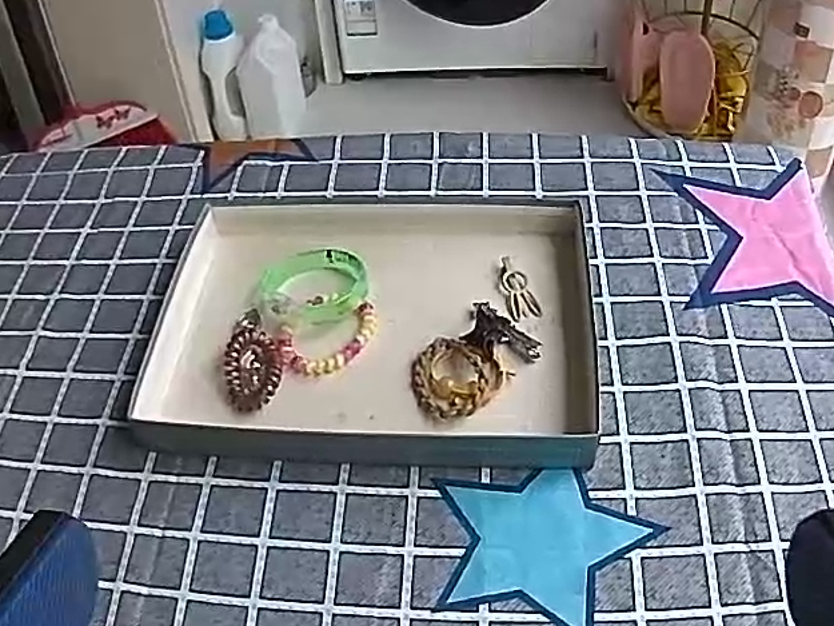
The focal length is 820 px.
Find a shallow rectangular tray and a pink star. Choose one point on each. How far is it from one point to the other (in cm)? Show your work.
Shallow rectangular tray: pixel (434, 256), depth ≈ 60.9 cm
Pink star: pixel (775, 250), depth ≈ 59.9 cm
Offset in the image plane ≈ 26.4 cm
Depth offset = 60.9 - 59.9 = 1.0 cm
Distance = √(offset in the image plane² + depth offset²) = √(26.4² + 1.0²) = 26.4 cm
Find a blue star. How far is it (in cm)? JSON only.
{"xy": [538, 539], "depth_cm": 44.9}
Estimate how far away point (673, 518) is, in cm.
45.1
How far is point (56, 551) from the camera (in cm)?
9.9
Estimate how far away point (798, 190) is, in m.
0.648
